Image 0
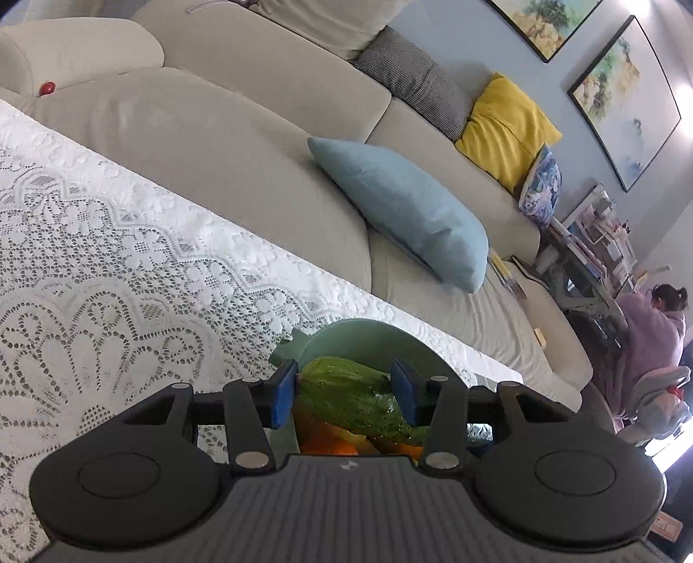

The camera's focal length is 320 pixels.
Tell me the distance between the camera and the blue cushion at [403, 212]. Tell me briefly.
Close to 23.9 inches.

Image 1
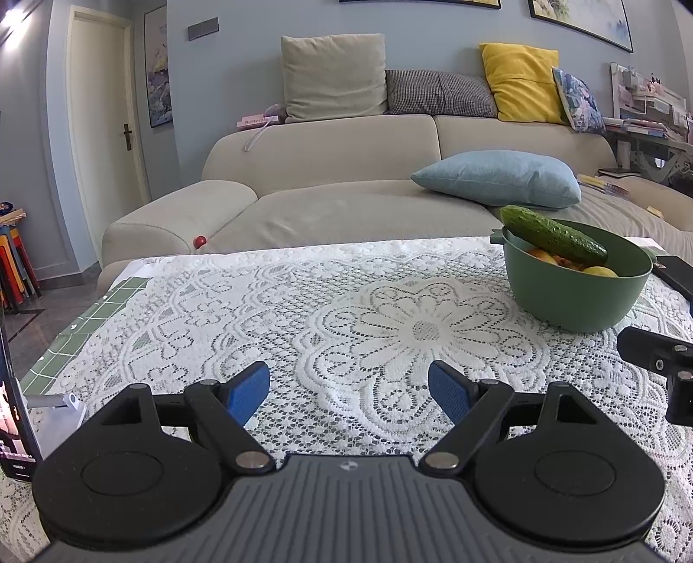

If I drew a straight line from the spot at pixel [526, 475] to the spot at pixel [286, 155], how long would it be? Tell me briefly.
About 52.4 inches apart.

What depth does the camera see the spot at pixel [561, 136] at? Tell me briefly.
Around 44.5 inches.

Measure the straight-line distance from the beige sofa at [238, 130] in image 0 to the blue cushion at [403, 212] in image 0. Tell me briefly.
Roughly 14.4 inches.

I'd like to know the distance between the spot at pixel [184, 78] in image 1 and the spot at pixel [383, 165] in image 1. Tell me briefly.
44.3 inches

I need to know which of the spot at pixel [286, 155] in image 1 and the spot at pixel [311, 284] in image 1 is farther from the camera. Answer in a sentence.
I think the spot at pixel [286, 155] in image 1.

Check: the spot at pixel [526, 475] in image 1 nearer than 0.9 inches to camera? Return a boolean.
false

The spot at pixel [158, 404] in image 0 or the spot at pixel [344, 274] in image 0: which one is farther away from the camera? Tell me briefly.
Farther: the spot at pixel [344, 274] in image 0

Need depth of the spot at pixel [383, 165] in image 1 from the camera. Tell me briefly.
About 47.2 inches from the camera.

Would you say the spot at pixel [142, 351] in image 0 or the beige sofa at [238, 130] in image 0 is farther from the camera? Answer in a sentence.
The beige sofa at [238, 130] in image 0 is deeper.

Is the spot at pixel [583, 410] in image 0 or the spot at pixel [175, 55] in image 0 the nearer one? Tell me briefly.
Should be the spot at pixel [175, 55] in image 0.

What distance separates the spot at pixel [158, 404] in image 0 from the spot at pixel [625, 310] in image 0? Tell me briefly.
Around 61.4 inches.

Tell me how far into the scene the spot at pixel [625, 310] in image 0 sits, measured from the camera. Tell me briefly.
About 39.7 inches from the camera.

